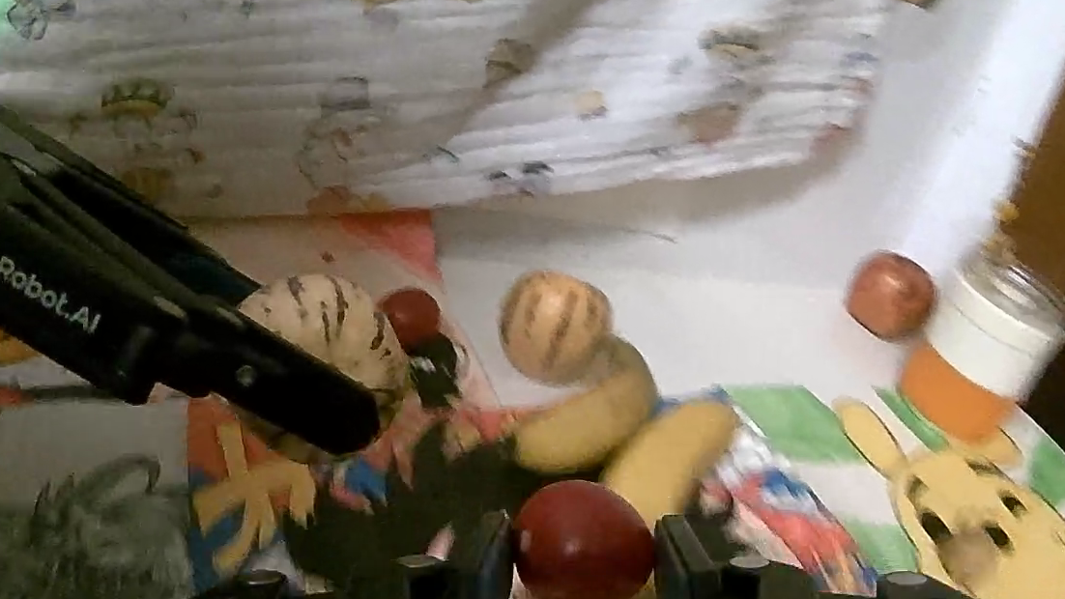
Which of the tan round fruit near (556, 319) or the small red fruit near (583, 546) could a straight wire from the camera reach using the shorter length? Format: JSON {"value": "the small red fruit"}
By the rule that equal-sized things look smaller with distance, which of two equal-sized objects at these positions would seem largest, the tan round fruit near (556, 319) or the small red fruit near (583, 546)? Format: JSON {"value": "the small red fruit"}
